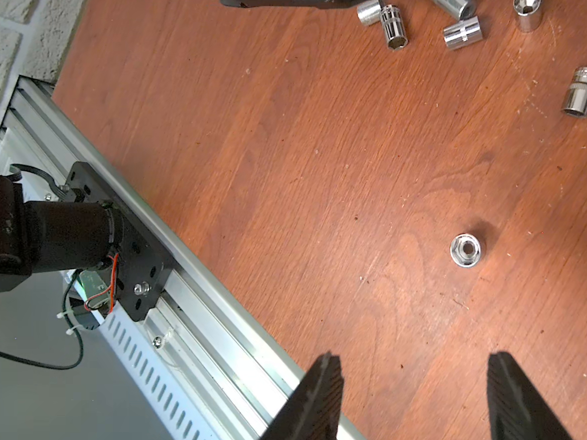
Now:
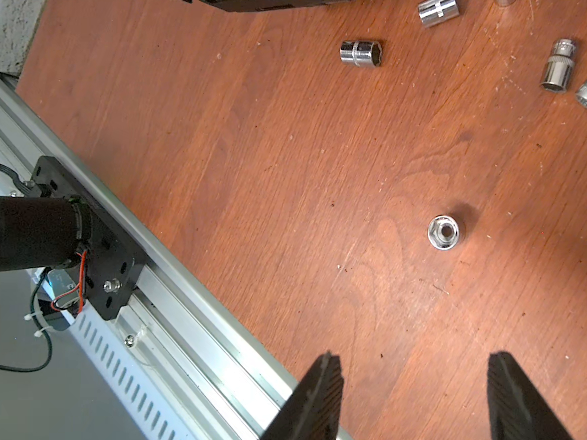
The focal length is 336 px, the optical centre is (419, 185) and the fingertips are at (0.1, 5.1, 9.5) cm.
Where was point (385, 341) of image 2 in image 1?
[406, 352]
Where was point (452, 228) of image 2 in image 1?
[473, 246]
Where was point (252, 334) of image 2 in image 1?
[276, 340]
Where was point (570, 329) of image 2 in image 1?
out of view
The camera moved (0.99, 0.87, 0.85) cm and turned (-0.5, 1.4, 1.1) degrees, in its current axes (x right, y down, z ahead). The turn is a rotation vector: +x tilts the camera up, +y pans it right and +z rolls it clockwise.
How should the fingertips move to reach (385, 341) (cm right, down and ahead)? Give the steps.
Match in image 1: (406, 352)
Lens distortion: small
Without the rotation = (406, 352) rotated by (0.5, -1.4, -1.1) degrees = (401, 349)
Parallax in x = 401 − 385 = 16 px
Pixels from centre = 401 − 419 = -18 px
Depth = (focal length × move right − pixels from centre × move ahead) ÷ parallax = (336 × 0.99 − (-18) × 0.85) ÷ 16 = (332.64 − (-15.3)) ÷ 16 = 347.94 ÷ 16 = 21.7 cm
Right of the camera ≈ -2.2 cm
Down from the camera ≈ 9.4 cm
From the fingertips = (right, down, depth) − fingertips = (-2.2, 9.4, 21.7) − (0.1, 5.1, 9.5) = (-2.3, 4.3, 12.2) cm
Between the fingers? no
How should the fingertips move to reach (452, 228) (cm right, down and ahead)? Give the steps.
Match in image 1: (473, 246)
Lens distortion: small
Without the rotation = (473, 246) rotated by (0.5, -1.4, -1.1) degrees = (466, 242)
Parallax in x = 466 − 452 = 14 px
Pixels from centre = 466 − 419 = 47 px
Depth = (focal length × move right − pixels from centre × move ahead) ÷ parallax = (336 × 0.99 − 47 × 0.85) ÷ 14 = (332.64 − 39.95) ÷ 14 = 292.69 ÷ 14 = 20.9 cm
Right of the camera ≈ 2.0 cm
Down from the camera ≈ 2.5 cm
From the fingertips = (right, down, depth) − fingertips = (2.0, 2.5, 20.9) − (0.1, 5.1, 9.5) = (1.9, -2.6, 11.4) cm
Between the fingers? no
